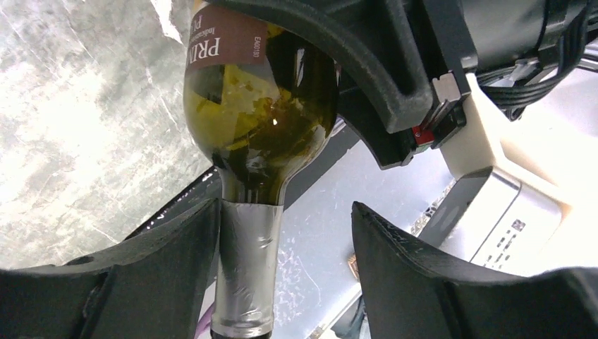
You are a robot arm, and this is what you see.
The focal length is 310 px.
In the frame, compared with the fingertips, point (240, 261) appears lower.
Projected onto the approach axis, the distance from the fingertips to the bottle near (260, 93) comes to 0.6 in.
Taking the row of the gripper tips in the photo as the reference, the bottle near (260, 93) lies above it.
